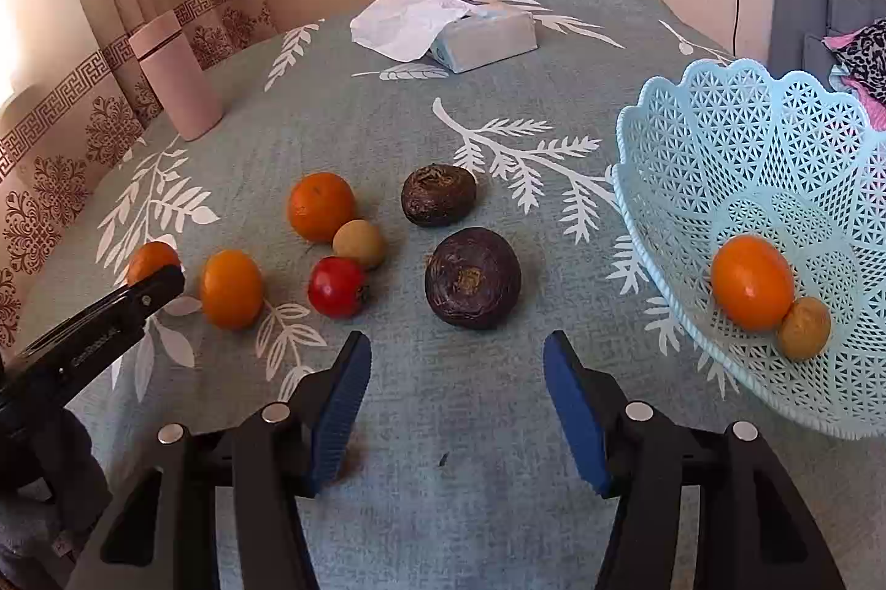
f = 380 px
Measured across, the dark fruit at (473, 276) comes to 38 mm.
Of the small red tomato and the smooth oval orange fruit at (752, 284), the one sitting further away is the small red tomato.
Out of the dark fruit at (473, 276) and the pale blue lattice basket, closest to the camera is the dark fruit.
